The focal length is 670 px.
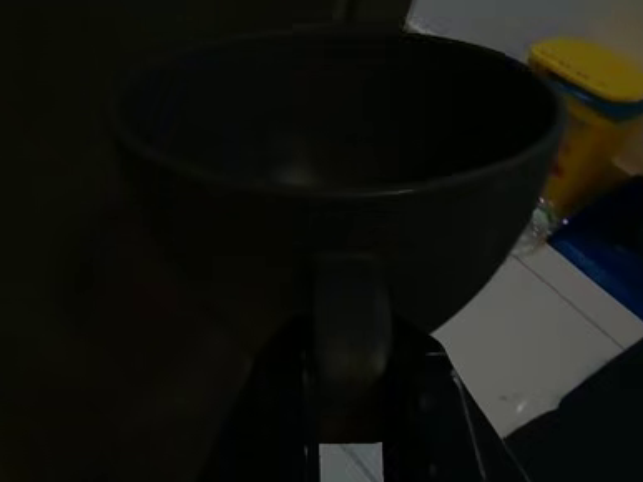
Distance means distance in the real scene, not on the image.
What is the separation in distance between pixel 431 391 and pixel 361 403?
0.053ft

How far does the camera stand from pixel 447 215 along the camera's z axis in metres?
0.11

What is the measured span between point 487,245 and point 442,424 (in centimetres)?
5.6

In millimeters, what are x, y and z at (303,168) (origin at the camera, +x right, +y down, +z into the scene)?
(-6, -24, 227)

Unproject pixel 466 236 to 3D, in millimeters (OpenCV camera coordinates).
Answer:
(25, -1, 119)

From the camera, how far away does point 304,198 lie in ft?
0.34

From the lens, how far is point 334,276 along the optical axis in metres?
0.10

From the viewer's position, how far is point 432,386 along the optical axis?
0.08 meters

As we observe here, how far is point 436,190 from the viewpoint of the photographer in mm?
106

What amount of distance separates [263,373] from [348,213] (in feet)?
0.10

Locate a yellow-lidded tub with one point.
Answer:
(592,107)

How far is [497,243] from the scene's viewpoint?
5.11 inches

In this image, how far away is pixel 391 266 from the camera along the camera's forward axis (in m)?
0.11

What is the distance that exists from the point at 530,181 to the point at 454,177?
2.4 centimetres

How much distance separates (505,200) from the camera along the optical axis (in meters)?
0.12

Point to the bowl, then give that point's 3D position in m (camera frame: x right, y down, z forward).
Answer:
[334, 157], at (0.004, -0.029, 0.229)
